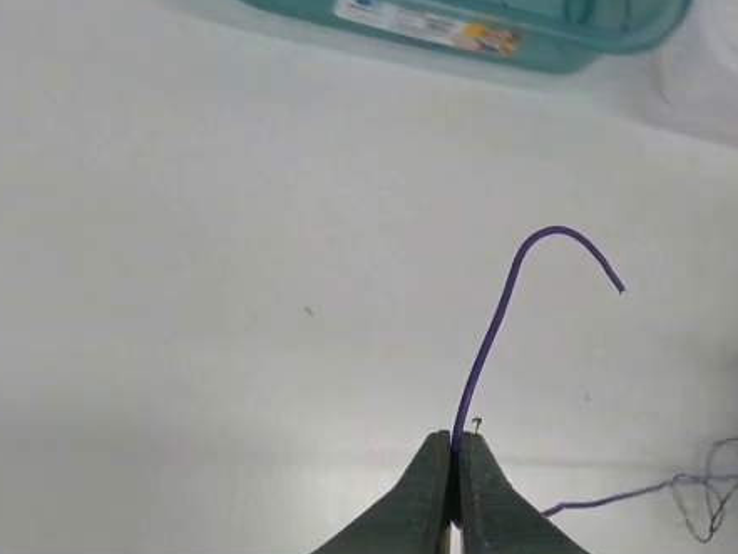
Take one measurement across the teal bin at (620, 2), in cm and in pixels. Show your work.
Actual span ≈ 27.9 cm
Edge pixels: (283, 15), (683, 15)
Span in the image = 683 − 283 = 400 px
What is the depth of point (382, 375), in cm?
44.1
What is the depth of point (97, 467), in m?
0.388
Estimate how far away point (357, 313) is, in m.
0.442
